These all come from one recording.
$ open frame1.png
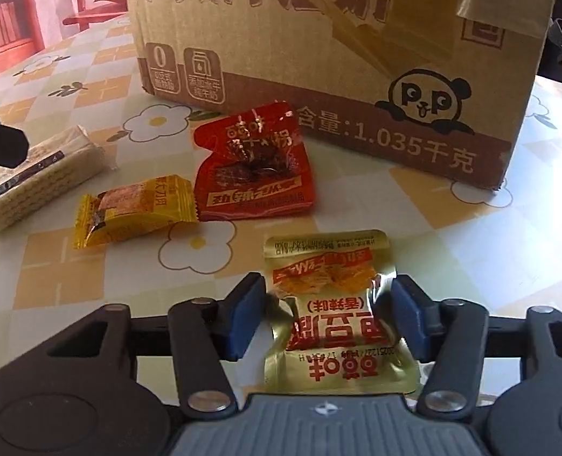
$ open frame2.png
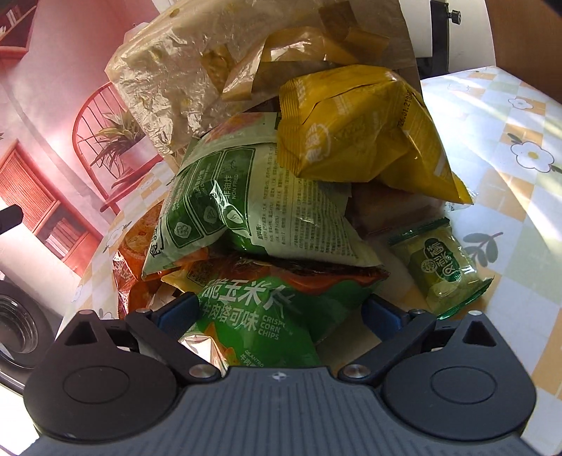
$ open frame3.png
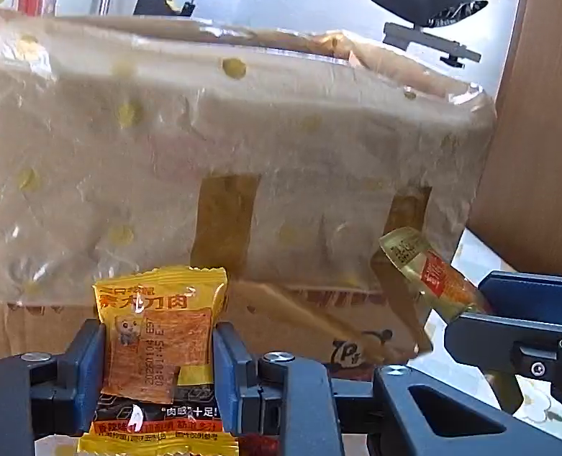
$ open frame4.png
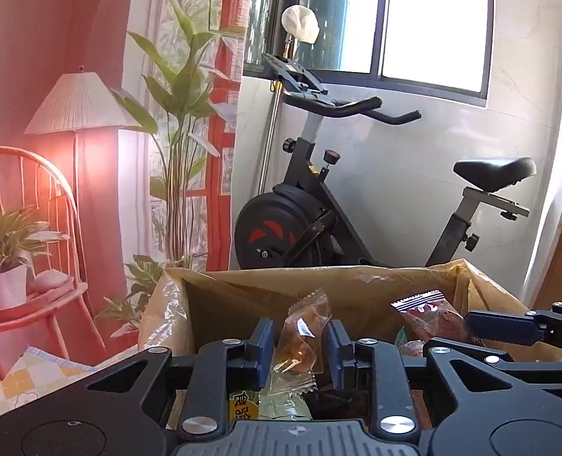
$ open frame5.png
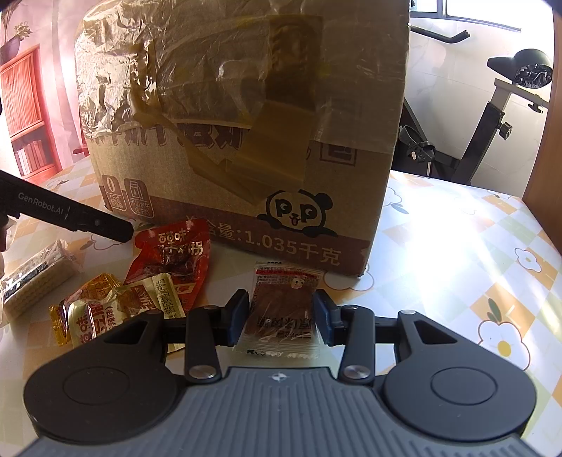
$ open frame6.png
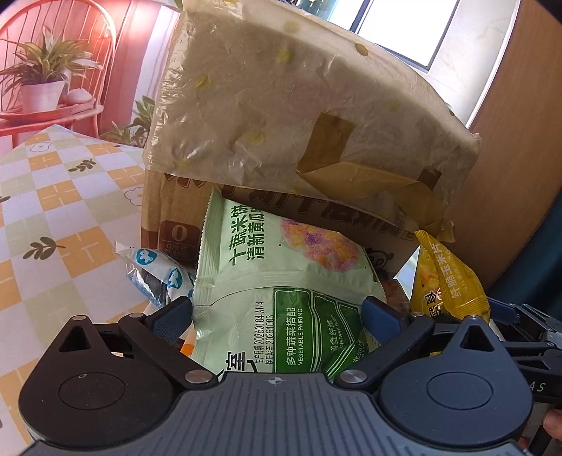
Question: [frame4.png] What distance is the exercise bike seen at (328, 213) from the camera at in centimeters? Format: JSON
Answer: {"result_cm": 112.3}

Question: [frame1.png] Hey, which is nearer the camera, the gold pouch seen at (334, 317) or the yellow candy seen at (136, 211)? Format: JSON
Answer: {"result": "gold pouch"}

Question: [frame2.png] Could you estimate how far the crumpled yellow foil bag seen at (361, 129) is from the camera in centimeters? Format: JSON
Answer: {"result_cm": 11.9}

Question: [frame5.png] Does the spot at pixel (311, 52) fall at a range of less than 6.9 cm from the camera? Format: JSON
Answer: {"result": false}

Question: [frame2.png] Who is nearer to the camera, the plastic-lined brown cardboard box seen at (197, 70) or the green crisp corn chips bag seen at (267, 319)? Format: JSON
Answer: {"result": "green crisp corn chips bag"}

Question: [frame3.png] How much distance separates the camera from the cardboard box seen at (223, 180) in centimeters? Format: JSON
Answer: {"result_cm": 25.3}

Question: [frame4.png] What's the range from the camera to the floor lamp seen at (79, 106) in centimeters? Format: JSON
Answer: {"result_cm": 57.2}

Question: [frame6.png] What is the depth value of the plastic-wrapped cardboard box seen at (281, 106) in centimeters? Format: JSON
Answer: {"result_cm": 15.7}

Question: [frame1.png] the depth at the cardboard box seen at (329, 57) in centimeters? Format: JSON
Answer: {"result_cm": 20.9}

